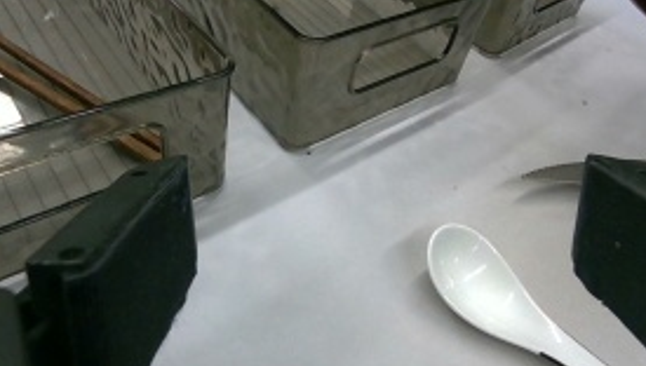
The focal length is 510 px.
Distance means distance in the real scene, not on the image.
How far is point column 586, row 242 from point column 503, row 261?

161 mm

Does point column 111, row 64 lie beyond 400 mm of the camera?

no

From where this photo was taken, how far away is point column 294, row 191?

272 mm

Check which of point column 1, row 22 and point column 10, row 139 is farther from the camera.

point column 1, row 22

depth of point column 586, row 242

92 mm

what depth is point column 503, row 261 at

245 mm

Camera-to-point column 97, row 179 range?

253 mm

What is the distance between point column 111, row 64 and point column 97, row 179, measured point to point?

93 mm

